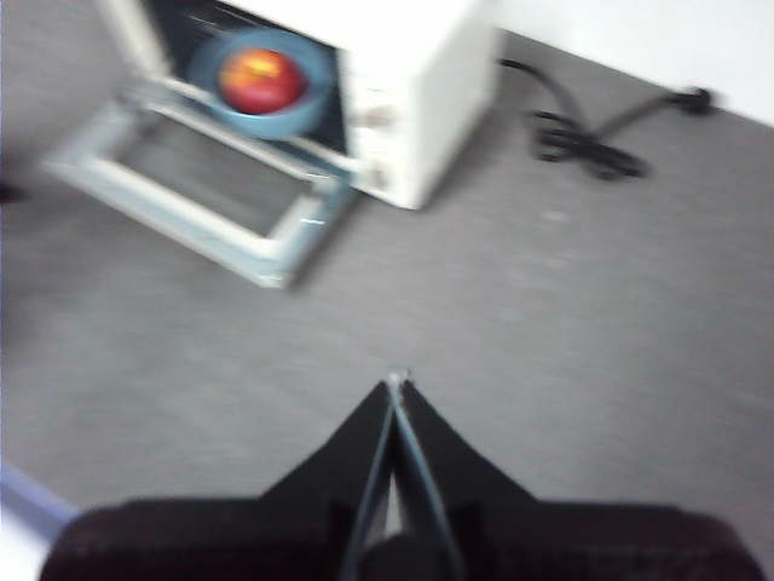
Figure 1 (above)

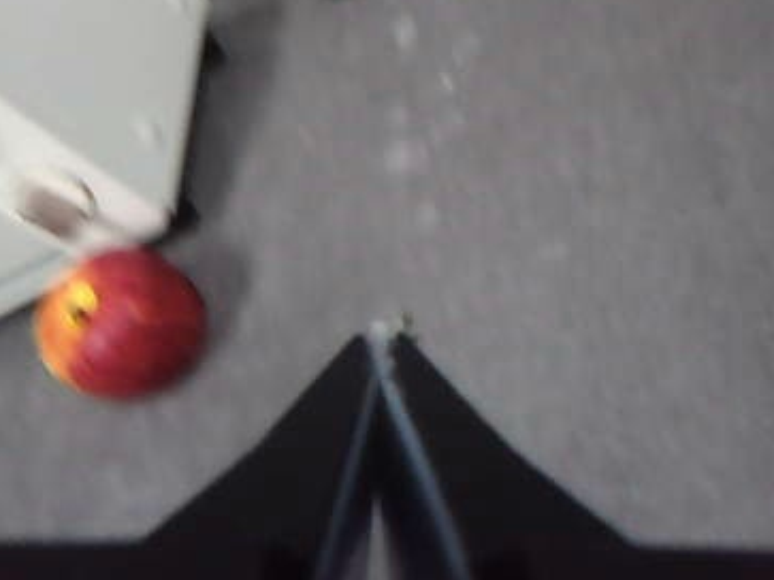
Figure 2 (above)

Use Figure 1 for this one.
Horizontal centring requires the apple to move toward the right.
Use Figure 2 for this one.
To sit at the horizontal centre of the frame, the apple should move right.
